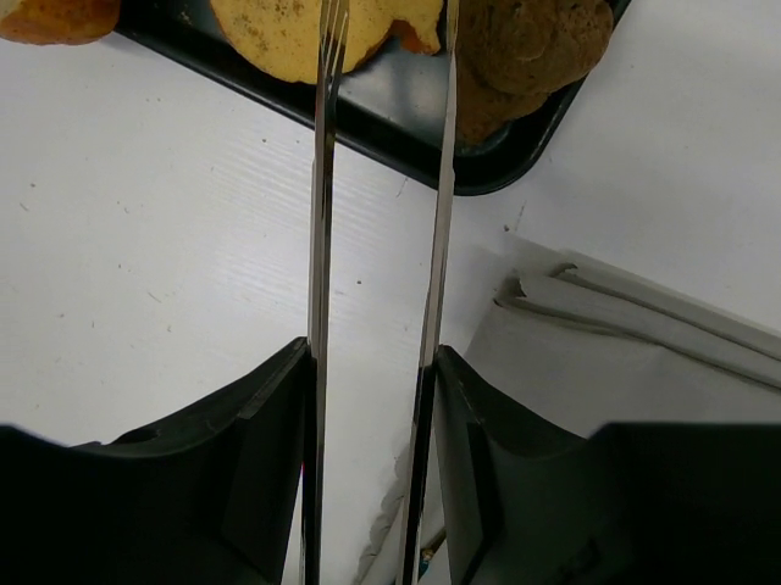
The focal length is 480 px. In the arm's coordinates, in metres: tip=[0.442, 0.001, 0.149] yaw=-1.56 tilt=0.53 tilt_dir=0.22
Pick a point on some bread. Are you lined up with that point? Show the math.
Bread: pixel (28, 21)
Going straight down, the gripper lands at: (409, 244)
Offset right in the image ≈ -0.142 m
Offset up in the image ≈ 0.103 m
Image right, in the arm's axes = (cos(yaw), sin(yaw)) = (cos(-1.56), sin(-1.56)) = (0.011, -1.000)
Image up, in the arm's axes = (-sin(yaw), cos(yaw)) = (1.000, 0.011)
Move = offset right × image right + offset up × image up = -0.142 × (0.011, -1.000) + 0.103 × (1.000, 0.011) = (0.101, 0.143) m
Goal = tip + move = (0.442, 0.001) + (0.101, 0.143) = (0.543, 0.144) m
Length of the move = √(0.101² + 0.143²) = 0.175 m
Lined up (within 0.02 m)? 0.175 ≥ 0.02, so no
